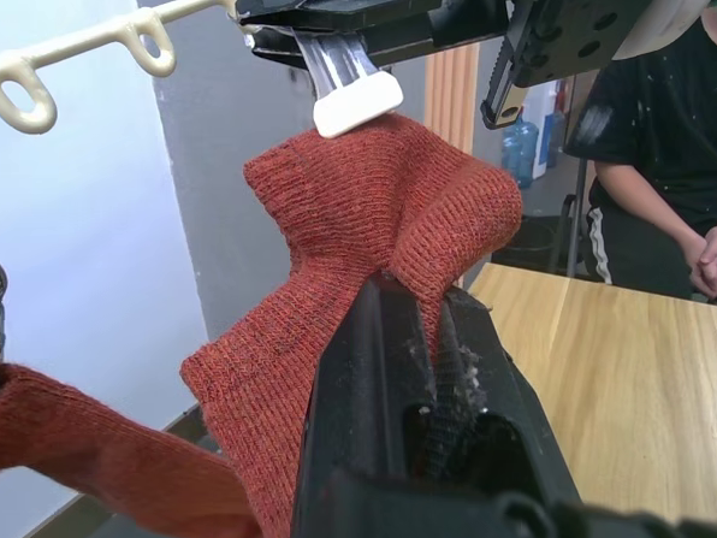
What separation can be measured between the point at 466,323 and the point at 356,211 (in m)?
0.039

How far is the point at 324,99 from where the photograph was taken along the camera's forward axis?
0.396 ft

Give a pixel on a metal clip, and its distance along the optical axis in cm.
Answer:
(354,100), 11.9 cm

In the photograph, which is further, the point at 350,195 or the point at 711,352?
the point at 711,352

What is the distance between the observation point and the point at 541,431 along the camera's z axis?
0.210ft

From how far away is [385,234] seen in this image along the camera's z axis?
10.4cm

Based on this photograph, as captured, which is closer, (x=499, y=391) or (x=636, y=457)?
(x=499, y=391)

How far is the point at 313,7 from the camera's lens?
0.372ft

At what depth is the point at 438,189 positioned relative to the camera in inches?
4.32

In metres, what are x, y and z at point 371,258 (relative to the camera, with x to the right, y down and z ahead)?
(0.003, -0.002, 0.105)

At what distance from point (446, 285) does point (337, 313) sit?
0.027m

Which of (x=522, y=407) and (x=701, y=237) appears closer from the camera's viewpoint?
(x=522, y=407)

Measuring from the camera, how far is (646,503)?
0.322 meters

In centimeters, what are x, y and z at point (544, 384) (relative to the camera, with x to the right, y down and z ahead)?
(17.1, 10.6, 43.1)

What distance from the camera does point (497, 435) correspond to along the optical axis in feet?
0.205

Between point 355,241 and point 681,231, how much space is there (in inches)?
39.48

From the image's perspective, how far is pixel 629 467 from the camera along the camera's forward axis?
346 millimetres

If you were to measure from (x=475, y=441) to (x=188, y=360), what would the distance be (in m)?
0.067
